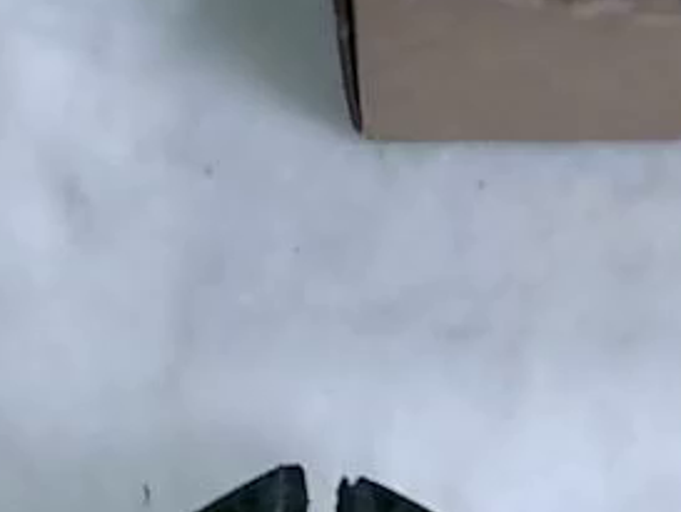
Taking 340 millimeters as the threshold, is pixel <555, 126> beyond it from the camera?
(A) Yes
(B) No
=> B
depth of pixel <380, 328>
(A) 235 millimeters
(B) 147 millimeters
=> B
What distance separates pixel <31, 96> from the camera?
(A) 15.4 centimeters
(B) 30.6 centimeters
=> A
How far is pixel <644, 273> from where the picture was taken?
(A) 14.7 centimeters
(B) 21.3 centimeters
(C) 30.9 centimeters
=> A
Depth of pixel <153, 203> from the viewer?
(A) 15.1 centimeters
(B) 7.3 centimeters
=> A
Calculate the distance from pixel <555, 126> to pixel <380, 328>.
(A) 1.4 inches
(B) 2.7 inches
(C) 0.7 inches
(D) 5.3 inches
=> A
